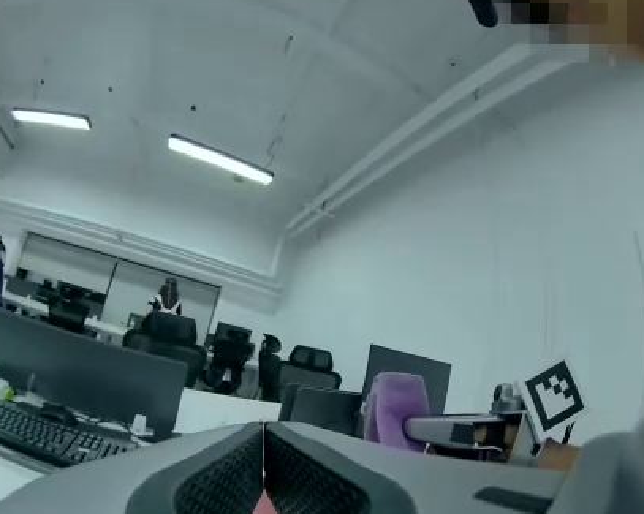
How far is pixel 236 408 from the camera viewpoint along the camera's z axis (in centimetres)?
99.0

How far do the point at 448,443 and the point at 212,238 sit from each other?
380.3cm

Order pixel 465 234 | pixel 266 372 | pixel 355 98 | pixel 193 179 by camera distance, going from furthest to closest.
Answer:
pixel 193 179 > pixel 355 98 > pixel 266 372 > pixel 465 234

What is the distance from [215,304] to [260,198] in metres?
1.89

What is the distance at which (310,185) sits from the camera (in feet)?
11.51

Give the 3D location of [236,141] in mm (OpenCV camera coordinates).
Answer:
(-1010, -1510, 2860)

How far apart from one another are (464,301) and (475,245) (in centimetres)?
37.2

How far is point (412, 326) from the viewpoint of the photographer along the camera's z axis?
1.74 metres

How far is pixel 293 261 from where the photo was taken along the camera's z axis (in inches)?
163.79

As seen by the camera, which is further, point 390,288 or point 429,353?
point 390,288

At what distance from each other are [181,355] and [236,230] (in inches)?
110.97

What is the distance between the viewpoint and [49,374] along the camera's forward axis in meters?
0.36

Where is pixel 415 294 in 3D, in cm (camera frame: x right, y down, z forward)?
(72.2, 27.2, 184.0)

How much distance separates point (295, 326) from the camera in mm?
3248

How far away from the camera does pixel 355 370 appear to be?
6.588 feet

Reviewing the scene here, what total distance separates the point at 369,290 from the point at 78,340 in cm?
219.7

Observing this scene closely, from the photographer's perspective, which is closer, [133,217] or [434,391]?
[434,391]

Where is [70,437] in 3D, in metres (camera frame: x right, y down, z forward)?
(-0.546, 0.385, 0.242)

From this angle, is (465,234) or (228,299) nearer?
(465,234)

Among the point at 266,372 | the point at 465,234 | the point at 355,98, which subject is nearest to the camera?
the point at 465,234

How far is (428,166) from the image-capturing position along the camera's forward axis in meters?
2.22

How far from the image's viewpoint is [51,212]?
202.7 centimetres

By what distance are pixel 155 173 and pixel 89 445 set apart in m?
4.12
